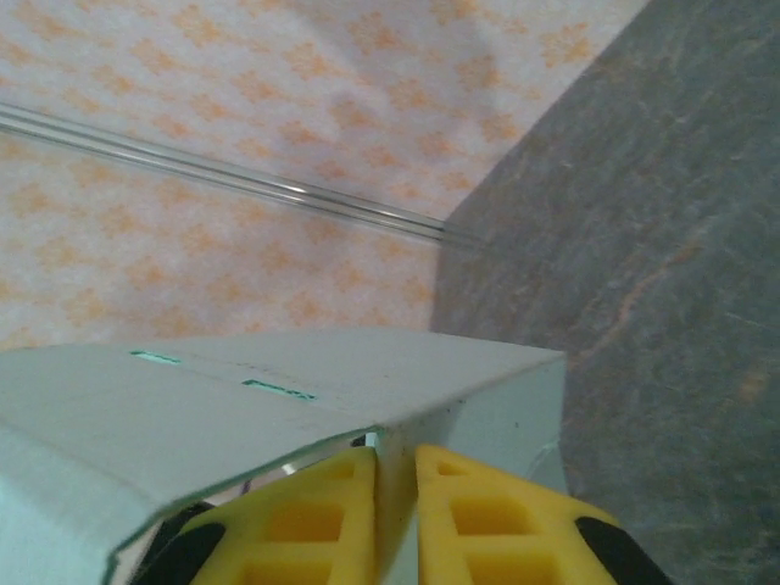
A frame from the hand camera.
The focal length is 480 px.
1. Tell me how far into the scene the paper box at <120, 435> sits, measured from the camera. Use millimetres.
70 millimeters
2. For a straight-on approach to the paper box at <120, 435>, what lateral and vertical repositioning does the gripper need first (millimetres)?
left by 41 millimeters, then up by 22 millimeters
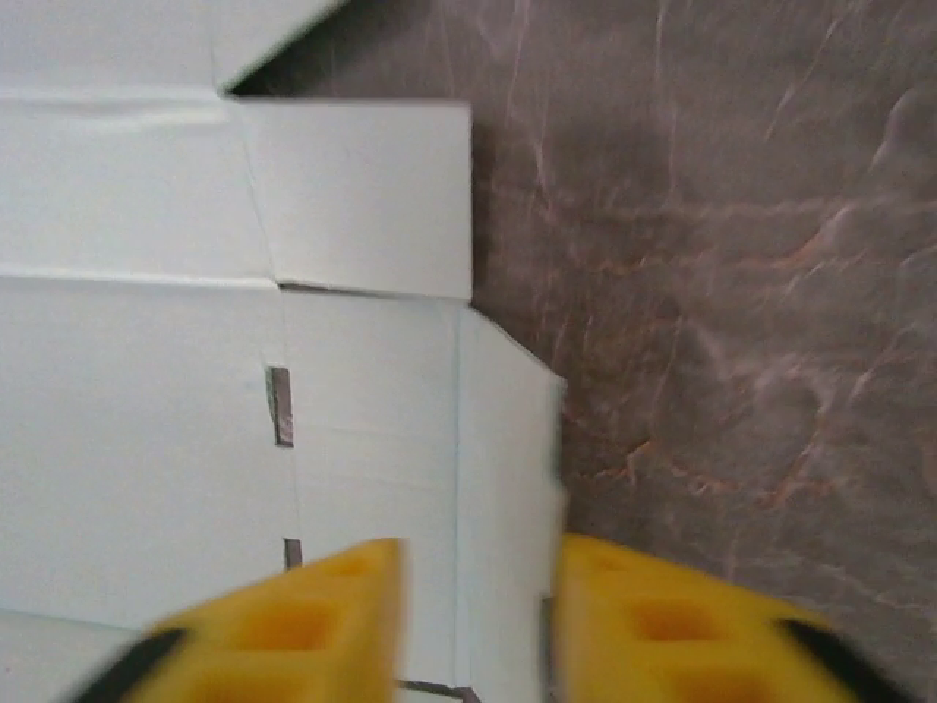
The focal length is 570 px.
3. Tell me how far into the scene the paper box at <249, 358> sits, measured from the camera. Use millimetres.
131 millimeters
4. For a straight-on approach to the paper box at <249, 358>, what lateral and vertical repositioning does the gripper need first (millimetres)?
left by 52 millimeters, then up by 13 millimeters
